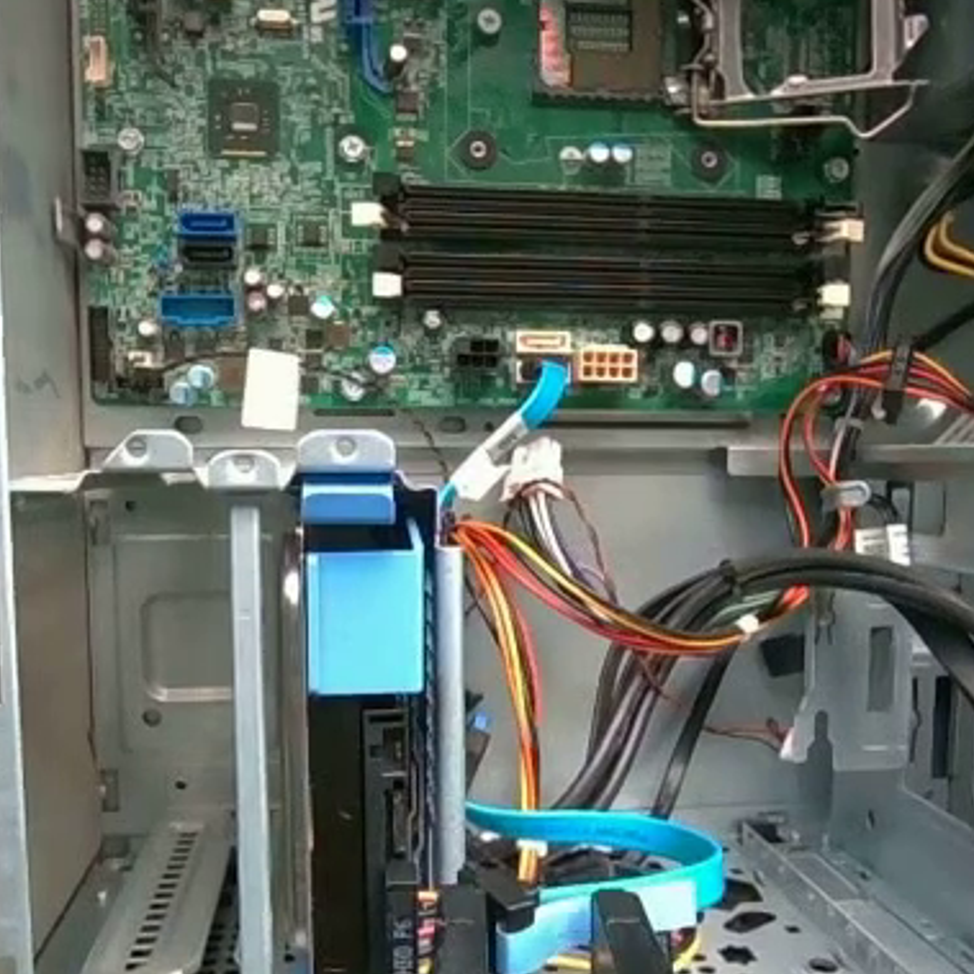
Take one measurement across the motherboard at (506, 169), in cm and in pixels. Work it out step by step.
True size: about 24.3 cm
Opposite edges: (80, 169), (851, 169)
Apparent size = 851 - 80 = 771 px
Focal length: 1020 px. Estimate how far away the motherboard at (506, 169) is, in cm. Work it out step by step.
Distance from the camera = focal length * true size / apparent size = 1020 * 24.3 / 771 = 32.1 cm
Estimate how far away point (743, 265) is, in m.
0.328
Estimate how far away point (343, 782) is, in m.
0.194
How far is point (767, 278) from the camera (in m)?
0.329
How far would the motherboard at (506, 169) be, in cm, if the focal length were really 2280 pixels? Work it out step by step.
Distance from the camera = focal length * true size / apparent size = 2280 * 24.3 / 771 = 71.9 cm
